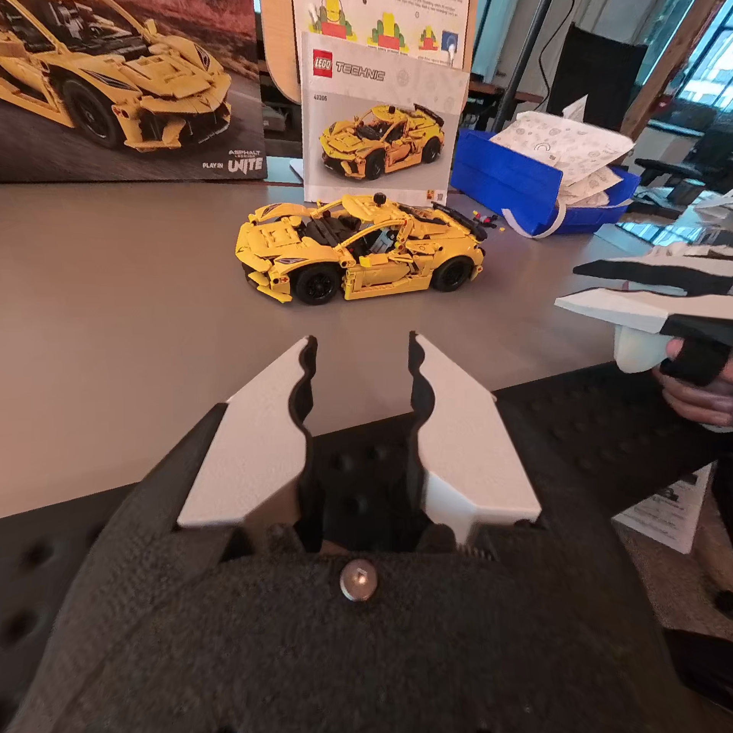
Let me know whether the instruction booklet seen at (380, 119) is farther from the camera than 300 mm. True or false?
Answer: True
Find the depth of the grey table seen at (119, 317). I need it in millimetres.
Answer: 255 mm
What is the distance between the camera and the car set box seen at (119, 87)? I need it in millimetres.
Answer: 379 mm
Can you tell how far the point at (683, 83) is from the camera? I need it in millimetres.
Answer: 4312 mm
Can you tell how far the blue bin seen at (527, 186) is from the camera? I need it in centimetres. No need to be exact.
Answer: 53 cm
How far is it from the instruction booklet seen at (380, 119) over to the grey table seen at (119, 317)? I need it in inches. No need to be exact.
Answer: 18 in
